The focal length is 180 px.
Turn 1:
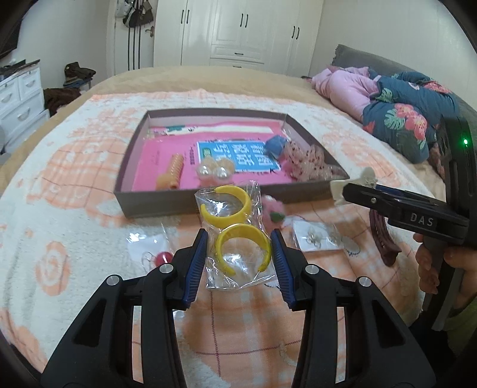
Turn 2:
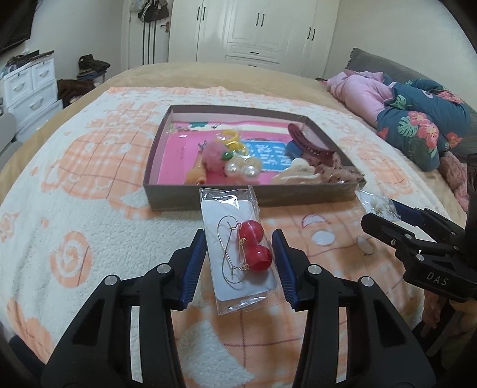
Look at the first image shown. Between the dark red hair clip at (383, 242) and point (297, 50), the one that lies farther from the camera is point (297, 50).
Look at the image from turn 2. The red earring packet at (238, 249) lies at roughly 10.9 cm from the camera.
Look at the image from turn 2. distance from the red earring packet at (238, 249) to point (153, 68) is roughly 132.8 cm
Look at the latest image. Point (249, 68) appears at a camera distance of 121.7 cm.
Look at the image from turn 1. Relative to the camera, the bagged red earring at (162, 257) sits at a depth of 13.0 cm.
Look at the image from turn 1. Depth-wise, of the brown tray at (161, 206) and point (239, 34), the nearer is the brown tray at (161, 206).
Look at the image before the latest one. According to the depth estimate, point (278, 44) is 201.6 cm from the camera.
